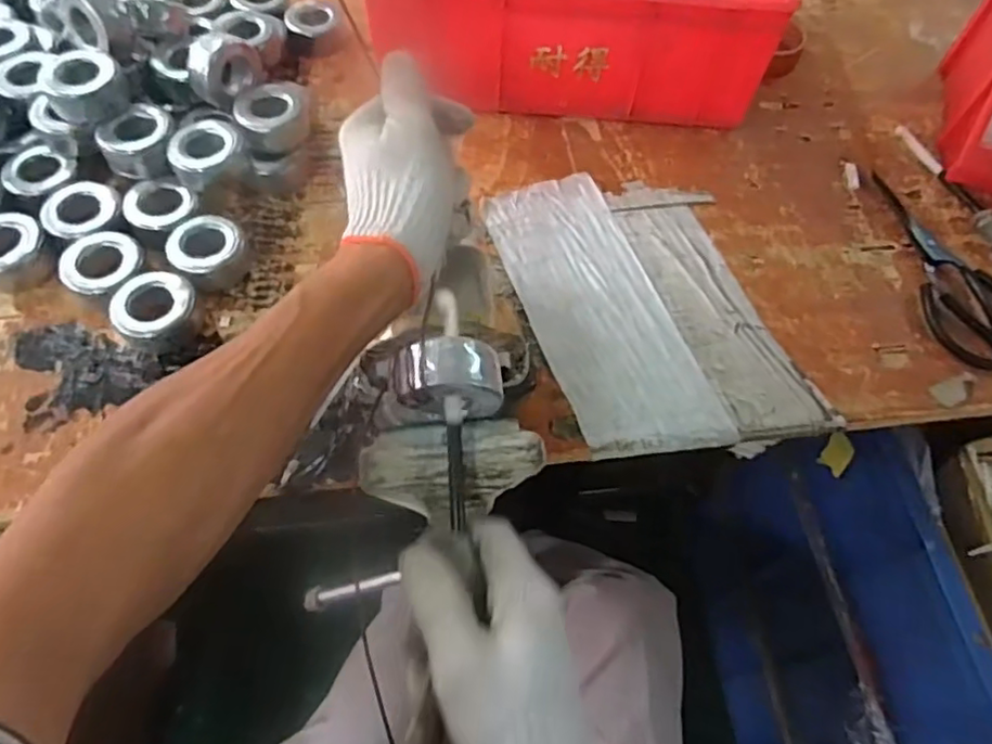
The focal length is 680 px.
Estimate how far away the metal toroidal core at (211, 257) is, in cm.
58.0
